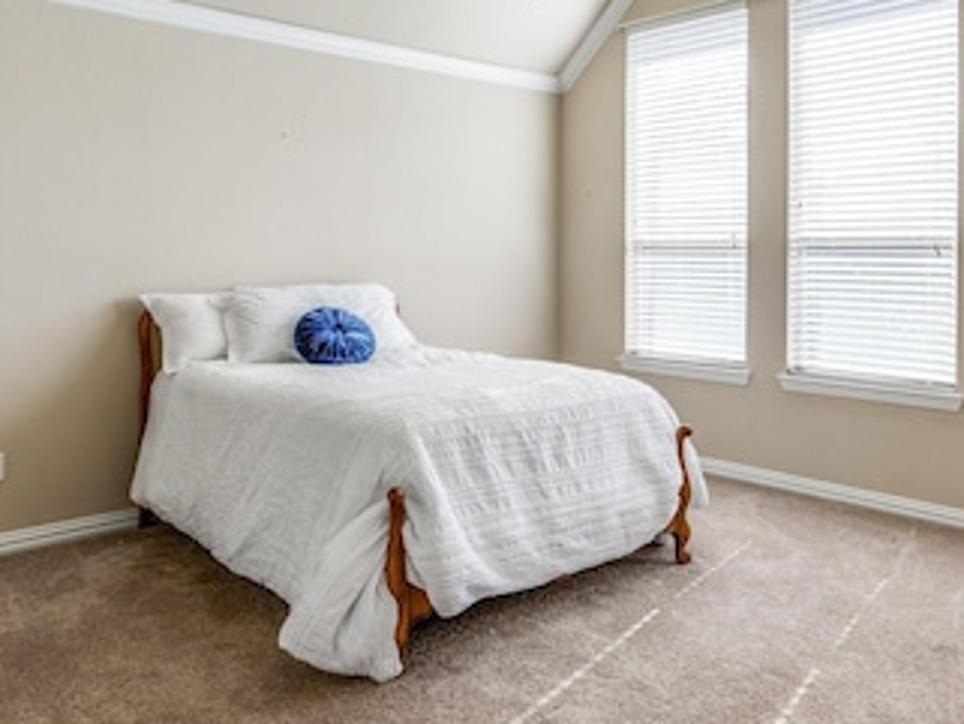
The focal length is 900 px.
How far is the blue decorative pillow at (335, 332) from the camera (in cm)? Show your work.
Endpoints: (292, 335), (375, 335)
True size ≈ 35.5 cm
Size in the image = 375 − 292 = 83 px
Distance from the camera = focal length × true size / size in the image = 900 × 35.5 / 83 = 384.9 cm
